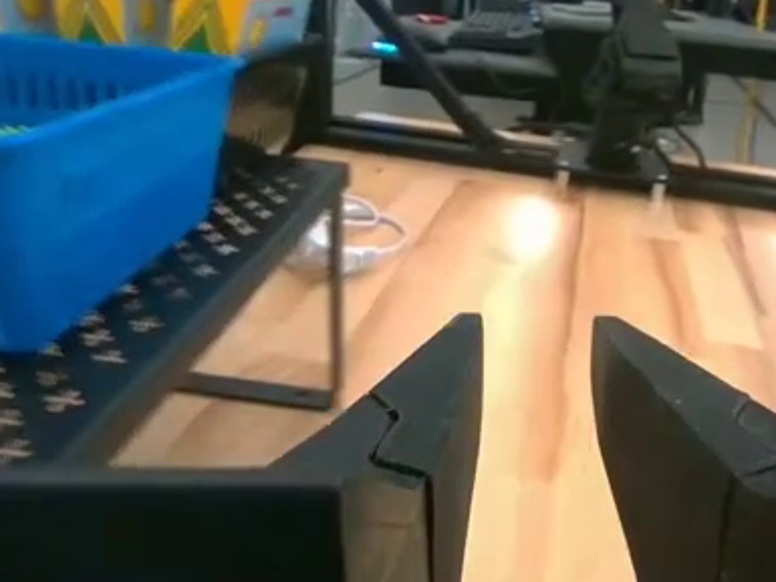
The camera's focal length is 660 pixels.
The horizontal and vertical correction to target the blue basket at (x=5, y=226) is 0.11 metres to the left and 0.01 metres up.
